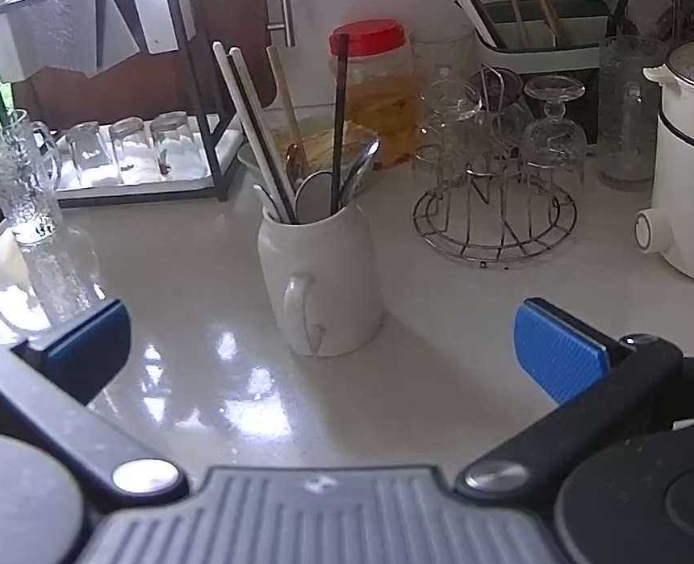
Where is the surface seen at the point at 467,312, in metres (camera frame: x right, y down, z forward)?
(0.103, 0.028, 0.508)

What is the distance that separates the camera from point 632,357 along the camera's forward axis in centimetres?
8.9

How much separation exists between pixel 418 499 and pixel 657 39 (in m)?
0.673

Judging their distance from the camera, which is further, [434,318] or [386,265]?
[386,265]

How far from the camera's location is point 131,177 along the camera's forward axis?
30.29 inches

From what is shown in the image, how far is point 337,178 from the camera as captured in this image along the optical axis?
1.432 ft

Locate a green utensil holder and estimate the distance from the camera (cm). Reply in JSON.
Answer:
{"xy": [545, 44], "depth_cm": 63.4}

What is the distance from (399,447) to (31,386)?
1.169ft

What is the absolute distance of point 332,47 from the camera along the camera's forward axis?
68.1cm

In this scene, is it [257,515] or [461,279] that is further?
[461,279]

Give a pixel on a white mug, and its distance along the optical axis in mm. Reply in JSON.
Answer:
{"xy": [324, 277], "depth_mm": 437}

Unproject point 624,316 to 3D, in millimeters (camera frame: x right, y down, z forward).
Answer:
(232, 38, 467)

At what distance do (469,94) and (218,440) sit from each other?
395mm

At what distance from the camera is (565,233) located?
56.9 cm

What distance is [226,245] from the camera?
641mm

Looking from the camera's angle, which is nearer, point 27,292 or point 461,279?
point 461,279

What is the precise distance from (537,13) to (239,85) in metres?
0.415

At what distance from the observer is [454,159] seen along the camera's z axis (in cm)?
59.9

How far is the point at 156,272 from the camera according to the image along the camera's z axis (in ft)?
2.033
